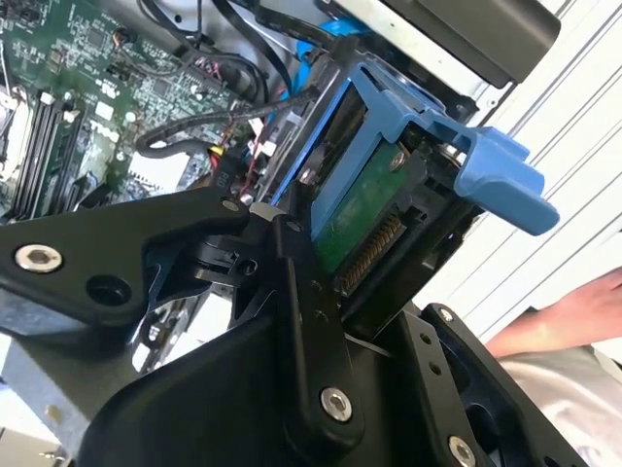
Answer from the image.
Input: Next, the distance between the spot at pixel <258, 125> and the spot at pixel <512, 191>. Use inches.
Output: Roughly 9.5 in.
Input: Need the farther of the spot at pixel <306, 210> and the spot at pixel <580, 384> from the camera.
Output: The spot at pixel <580, 384> is the farther one.
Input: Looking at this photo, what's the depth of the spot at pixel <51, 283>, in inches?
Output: 2.5 in, roughly.
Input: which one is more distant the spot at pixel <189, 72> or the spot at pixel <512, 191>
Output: The spot at pixel <189, 72> is the more distant one.
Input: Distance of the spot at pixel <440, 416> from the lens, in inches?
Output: Maybe 3.0 in.
